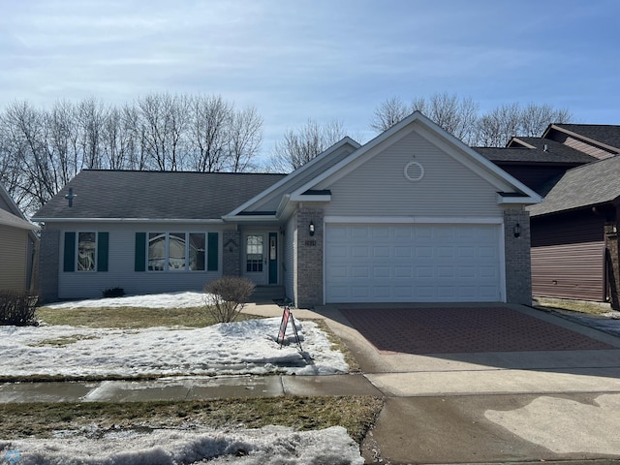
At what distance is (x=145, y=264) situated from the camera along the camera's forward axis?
59.4 ft

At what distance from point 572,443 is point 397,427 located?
166cm

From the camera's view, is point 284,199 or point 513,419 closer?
point 513,419

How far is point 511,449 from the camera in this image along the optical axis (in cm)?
429

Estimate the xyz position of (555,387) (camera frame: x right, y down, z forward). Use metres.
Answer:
(3.35, 2.12, 6.26)

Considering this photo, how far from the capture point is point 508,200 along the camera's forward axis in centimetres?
1328

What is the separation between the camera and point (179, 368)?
7051 millimetres

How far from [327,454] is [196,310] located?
980cm

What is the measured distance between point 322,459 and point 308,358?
3.61m

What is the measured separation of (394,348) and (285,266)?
971 cm

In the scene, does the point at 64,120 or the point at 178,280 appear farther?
the point at 64,120

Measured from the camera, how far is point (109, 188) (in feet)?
66.6

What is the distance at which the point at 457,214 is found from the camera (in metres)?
13.3

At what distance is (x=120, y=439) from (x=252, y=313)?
8.21 metres

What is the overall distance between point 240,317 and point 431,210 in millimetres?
6195

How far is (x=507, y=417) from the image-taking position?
16.9ft

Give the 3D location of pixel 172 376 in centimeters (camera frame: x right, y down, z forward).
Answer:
(-200, 210, 670)

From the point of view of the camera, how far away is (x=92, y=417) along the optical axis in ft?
16.3

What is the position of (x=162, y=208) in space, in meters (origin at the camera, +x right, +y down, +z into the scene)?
(-6.06, -0.97, 18.80)

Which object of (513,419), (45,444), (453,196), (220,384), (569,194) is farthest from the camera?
(569,194)

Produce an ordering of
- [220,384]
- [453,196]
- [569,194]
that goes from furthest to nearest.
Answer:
[569,194], [453,196], [220,384]

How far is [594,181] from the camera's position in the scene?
57.0 feet

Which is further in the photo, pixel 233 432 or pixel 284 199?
pixel 284 199
